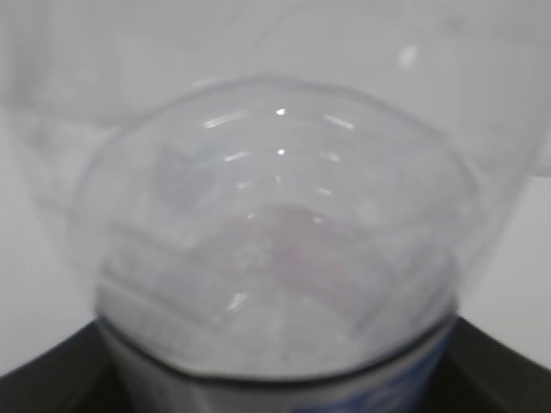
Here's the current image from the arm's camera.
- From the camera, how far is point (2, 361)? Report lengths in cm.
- 22.4 cm
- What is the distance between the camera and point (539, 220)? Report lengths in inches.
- 12.8 in
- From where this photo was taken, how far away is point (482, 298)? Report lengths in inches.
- 10.5 in
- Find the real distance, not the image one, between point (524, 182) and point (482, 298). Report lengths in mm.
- 147 mm
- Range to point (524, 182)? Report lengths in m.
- 0.363 m
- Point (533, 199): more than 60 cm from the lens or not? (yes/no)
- no
